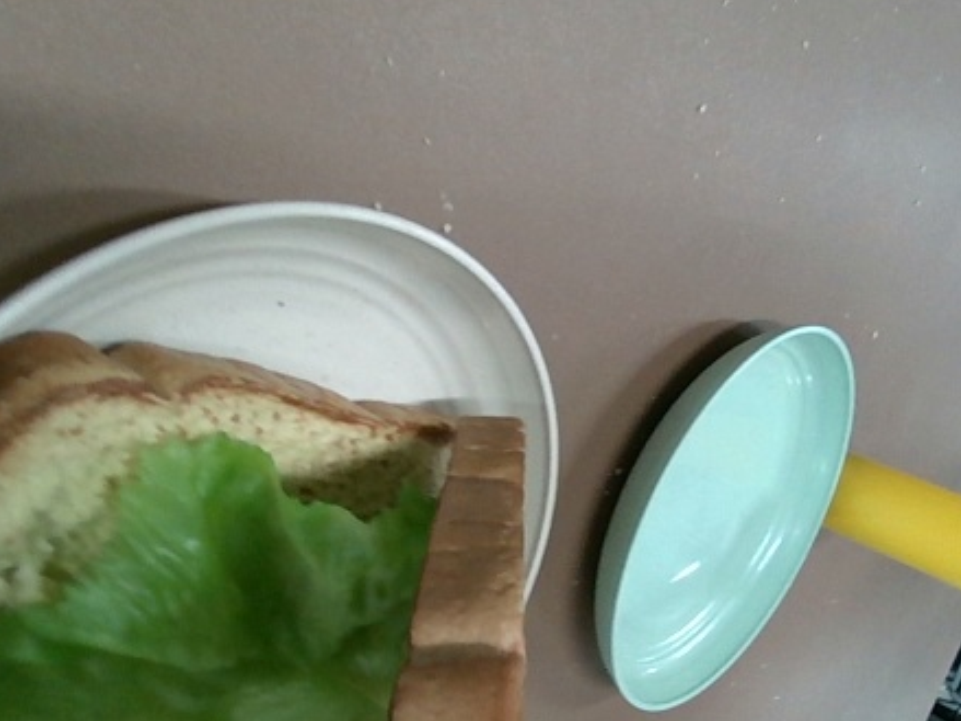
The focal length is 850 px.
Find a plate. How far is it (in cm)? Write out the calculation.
Pixel: (732, 483)
Opposite edges: (622, 690), (820, 327)
Size in pixels = √((820 − 622)² + (690 − 327)²) = 413 px
Actual size ≈ 19.2 cm
Distance = focal length × actual size ÷ size in pixels = 850 × 19.2 ÷ 413 = 39.5 cm
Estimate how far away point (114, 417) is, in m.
0.170
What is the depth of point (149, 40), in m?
0.168
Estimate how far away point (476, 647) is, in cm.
13.9
